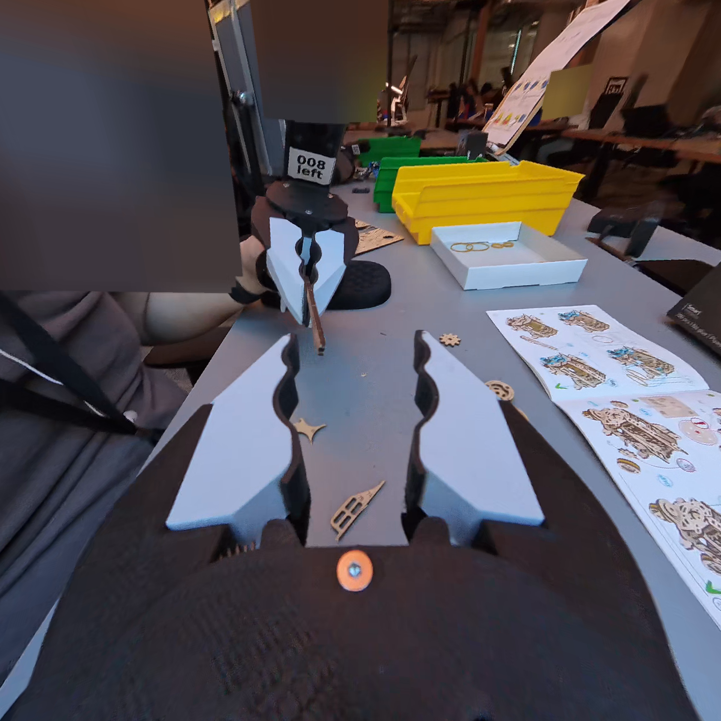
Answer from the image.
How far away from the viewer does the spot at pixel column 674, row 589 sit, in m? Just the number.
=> 0.161
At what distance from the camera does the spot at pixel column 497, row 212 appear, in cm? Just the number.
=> 54.1
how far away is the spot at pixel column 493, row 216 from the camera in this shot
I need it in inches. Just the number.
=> 21.5
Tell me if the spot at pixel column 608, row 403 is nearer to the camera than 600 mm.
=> yes
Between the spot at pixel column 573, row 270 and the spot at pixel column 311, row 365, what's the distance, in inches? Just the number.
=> 15.2
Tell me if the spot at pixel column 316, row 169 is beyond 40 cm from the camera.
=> no
